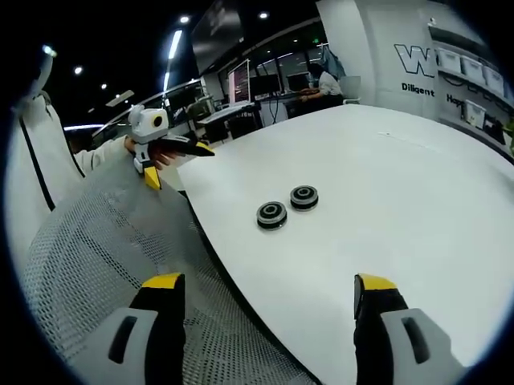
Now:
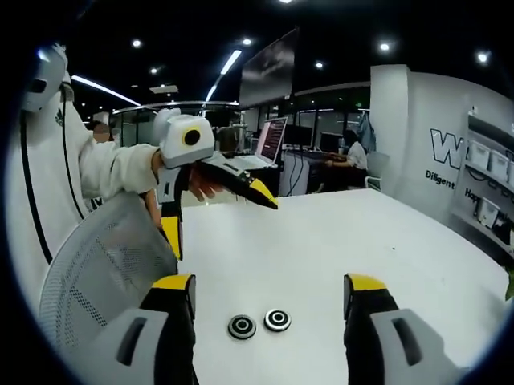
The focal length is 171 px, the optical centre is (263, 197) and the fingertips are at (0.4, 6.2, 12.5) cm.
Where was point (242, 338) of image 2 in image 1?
[275, 223]
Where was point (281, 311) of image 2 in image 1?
[305, 186]
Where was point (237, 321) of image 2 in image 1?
[264, 208]
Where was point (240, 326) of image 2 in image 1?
[268, 211]
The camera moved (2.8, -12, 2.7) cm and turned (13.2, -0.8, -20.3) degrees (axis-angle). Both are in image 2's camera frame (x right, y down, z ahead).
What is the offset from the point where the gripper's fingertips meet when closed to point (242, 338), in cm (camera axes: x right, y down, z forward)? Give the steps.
Match in image 1: (275, 223)
Lens distortion: too large to triangulate
Estimated depth ≈ 19.0 cm
Right of the camera ≈ -3.3 cm
Down from the camera ≈ 21.2 cm
Offset = (right, down, depth) - fingertips = (-3.3, 21.2, 19.0) - (0.4, 6.2, 12.5) = (-3.7, 15.0, 6.5) cm
Between the fingers? no
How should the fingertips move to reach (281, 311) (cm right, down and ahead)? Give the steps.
Match in image 1: (305, 186)
Lens distortion: too large to triangulate
Estimated depth ≈ 23.5 cm
Right of the camera ≈ 2.9 cm
Down from the camera ≈ 18.9 cm
Offset = (right, down, depth) - fingertips = (2.9, 18.9, 23.5) - (0.4, 6.2, 12.5) = (2.5, 12.7, 11.0) cm
Between the fingers? no
